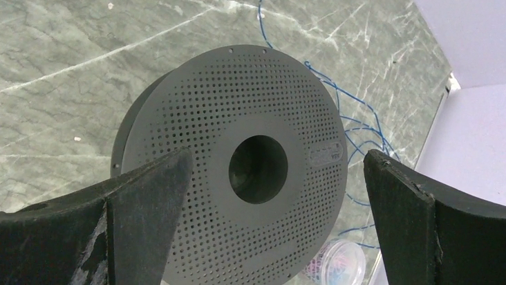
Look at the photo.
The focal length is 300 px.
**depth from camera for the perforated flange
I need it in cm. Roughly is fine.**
23 cm.

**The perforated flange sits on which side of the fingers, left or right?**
Left.

